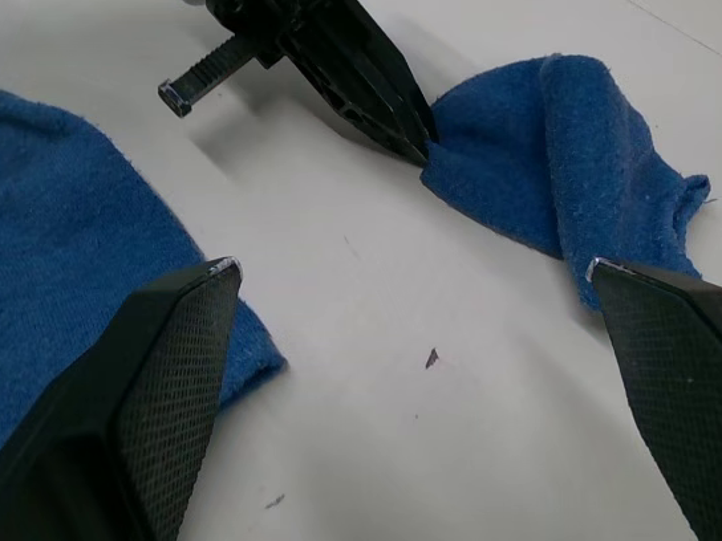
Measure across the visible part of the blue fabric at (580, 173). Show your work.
Real size ≈ 10.7 cm
Edge pixels: (459, 85), (684, 250)
Apparent size = √((684 - 459)² + (250 - 85)²) = 279 px
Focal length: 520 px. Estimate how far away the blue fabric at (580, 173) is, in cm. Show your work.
Distance = focal length · real size / apparent size = 520 · 10.7 / 279 = 19.9 cm
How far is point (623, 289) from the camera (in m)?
0.093
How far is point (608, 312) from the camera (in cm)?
9.9
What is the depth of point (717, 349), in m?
0.066
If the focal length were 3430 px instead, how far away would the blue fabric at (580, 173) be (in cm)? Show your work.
Distance = focal length · real size / apparent size = 3430 · 10.7 / 279 = 131.5 cm
